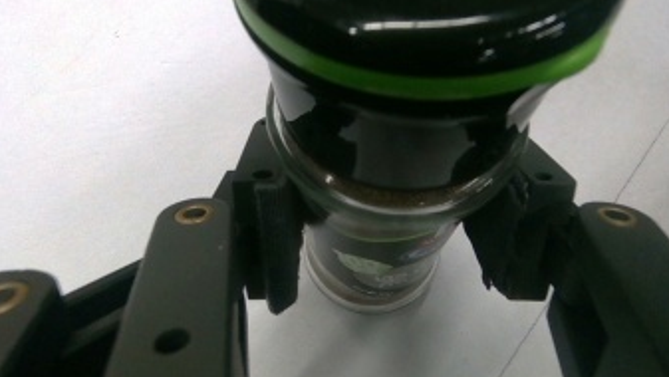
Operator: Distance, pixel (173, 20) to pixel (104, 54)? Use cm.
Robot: about 3.2 cm
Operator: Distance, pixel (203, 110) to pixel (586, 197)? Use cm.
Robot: about 14.3 cm
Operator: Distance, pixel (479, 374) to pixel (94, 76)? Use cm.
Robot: about 17.8 cm
